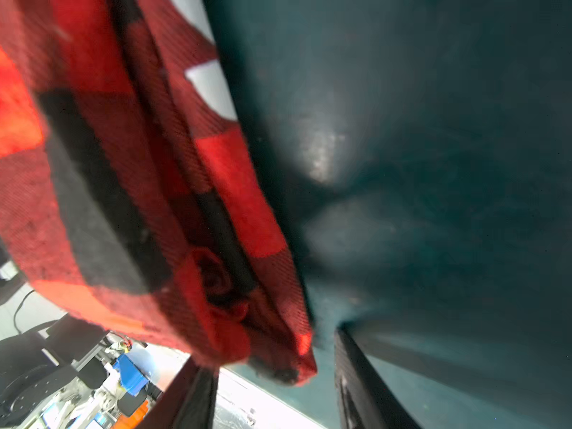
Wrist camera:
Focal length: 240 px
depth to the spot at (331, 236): 7cm
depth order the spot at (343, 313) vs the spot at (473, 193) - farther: the spot at (343, 313)
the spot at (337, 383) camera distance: 9cm
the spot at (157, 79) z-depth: 6cm
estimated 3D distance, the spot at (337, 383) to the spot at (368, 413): 3cm
